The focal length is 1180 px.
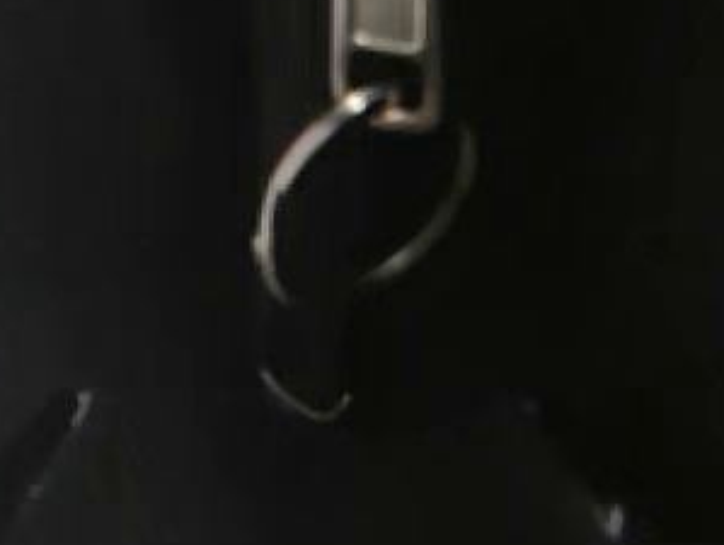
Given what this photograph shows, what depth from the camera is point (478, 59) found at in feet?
0.311

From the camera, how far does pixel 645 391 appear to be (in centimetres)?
10.5

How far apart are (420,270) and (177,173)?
0.086 ft

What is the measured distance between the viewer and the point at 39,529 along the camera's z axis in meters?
0.091

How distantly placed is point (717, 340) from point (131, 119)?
0.186ft

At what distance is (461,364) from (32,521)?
0.134ft

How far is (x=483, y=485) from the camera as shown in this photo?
0.115 metres

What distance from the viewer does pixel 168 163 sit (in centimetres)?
11.4

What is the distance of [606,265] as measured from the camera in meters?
0.102

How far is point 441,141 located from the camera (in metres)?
0.099

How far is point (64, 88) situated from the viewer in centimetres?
11.5

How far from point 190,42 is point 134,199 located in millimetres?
20

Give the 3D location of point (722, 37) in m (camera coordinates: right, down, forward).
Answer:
(0.026, -0.017, 0.088)

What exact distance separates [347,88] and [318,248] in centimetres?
1.6

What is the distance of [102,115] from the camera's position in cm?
11.5

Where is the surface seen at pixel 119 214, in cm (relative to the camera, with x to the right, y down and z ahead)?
(-2.5, -0.6, 12.1)

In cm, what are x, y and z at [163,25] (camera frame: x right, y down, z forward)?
(-1.8, -2.3, 10.6)
